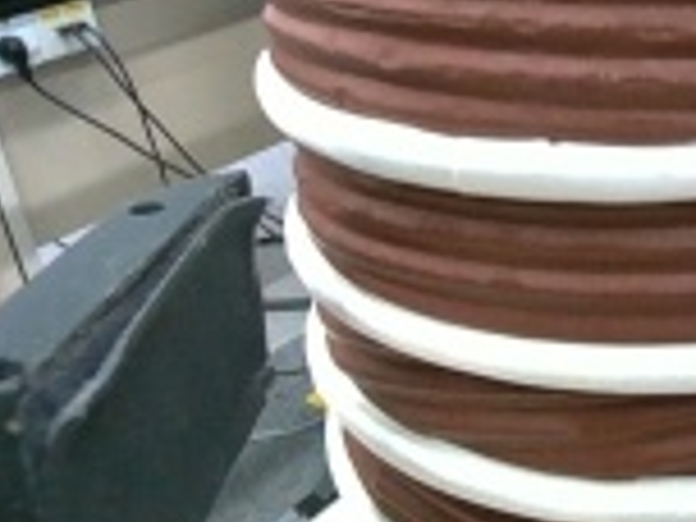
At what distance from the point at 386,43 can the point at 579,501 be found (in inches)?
1.41

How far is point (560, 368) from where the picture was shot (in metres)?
0.07

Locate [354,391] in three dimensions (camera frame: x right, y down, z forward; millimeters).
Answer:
(1, 11, 87)

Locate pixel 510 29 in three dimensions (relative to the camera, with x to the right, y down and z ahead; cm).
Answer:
(1.2, -1.7, 7.2)

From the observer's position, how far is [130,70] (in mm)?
1589

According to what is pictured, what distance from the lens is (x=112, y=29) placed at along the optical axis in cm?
155.6

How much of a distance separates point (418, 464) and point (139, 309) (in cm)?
2.4

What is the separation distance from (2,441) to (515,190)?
1.38 inches

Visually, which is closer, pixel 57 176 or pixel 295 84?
pixel 295 84

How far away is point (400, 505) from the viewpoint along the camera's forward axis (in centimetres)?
8.7

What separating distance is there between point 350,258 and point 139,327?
1.6 centimetres

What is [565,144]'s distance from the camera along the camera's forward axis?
6.5 cm

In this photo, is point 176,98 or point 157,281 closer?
point 157,281

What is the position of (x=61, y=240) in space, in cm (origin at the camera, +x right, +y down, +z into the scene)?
(-41.4, -3.8, 163.8)

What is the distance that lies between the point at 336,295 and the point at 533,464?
0.02 meters

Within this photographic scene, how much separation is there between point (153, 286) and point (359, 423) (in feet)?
0.07

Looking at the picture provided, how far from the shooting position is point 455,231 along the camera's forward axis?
0.07m

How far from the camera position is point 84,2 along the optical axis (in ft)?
4.93

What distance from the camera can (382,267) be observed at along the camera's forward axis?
0.251 feet

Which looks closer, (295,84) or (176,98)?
(295,84)

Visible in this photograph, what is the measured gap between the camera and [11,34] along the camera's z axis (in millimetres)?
1471
